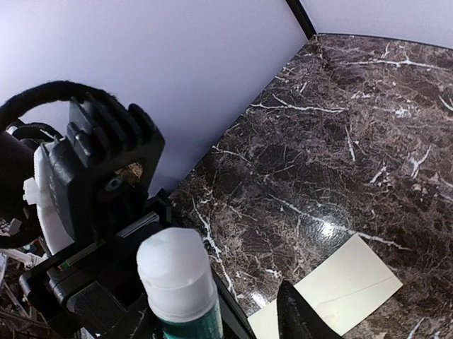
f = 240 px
**Using camera axes x forward, y left, z up, what displacement in meters would take the gripper's fingertips to the cream envelope?**
(0.186, -0.185, -0.106)

